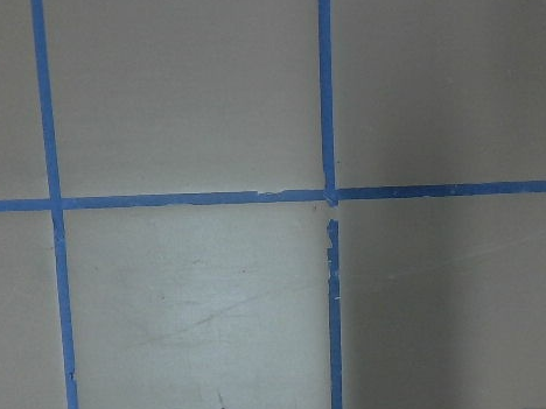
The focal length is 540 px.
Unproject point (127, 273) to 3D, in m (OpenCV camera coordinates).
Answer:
(-0.127, 0.061, 0.483)

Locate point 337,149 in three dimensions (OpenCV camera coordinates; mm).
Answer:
(55, -46, 458)

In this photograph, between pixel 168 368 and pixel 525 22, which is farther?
pixel 168 368

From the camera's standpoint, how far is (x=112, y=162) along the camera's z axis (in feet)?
1.560

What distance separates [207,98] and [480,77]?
8.96 inches

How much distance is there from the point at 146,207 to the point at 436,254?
0.254m

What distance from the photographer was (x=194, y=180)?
0.471 m

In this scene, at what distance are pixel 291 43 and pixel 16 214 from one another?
27.9 cm

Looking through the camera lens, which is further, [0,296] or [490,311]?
[0,296]

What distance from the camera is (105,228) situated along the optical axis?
48.1 centimetres

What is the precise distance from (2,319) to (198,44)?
0.982ft

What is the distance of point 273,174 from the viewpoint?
1.524 ft

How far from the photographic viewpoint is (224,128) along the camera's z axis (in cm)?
46.5

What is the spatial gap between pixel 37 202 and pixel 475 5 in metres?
0.404

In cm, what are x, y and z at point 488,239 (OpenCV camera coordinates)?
(18.4, 3.0, 45.3)

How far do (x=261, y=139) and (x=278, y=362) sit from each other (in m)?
0.198

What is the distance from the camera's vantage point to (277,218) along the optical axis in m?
0.467

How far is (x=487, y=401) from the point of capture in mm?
464

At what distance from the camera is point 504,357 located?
0.459 meters

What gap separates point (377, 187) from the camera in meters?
0.458

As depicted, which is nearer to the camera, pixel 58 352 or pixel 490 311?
pixel 490 311
